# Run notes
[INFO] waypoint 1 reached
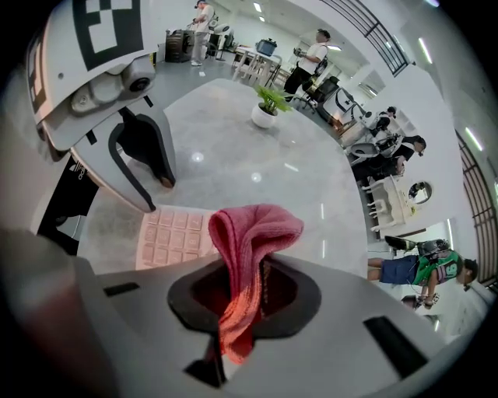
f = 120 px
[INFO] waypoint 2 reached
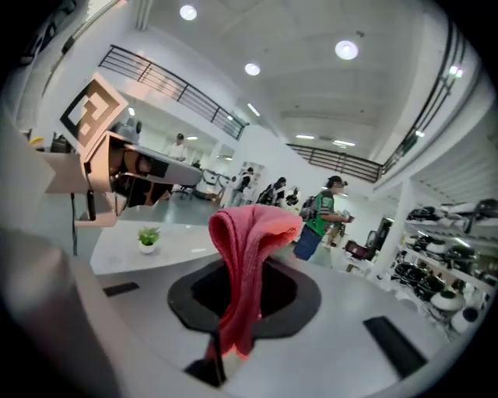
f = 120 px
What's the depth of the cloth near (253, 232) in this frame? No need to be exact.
3 inches
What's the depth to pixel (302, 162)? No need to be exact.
131 inches
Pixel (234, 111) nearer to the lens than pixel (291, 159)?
No
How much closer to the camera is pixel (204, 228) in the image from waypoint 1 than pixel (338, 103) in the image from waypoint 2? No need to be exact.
125 inches
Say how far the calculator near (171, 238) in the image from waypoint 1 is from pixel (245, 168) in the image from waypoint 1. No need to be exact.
6 inches
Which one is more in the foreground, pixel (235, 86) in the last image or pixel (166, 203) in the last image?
Pixel (166, 203) in the last image
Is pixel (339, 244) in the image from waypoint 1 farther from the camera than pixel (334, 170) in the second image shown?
No
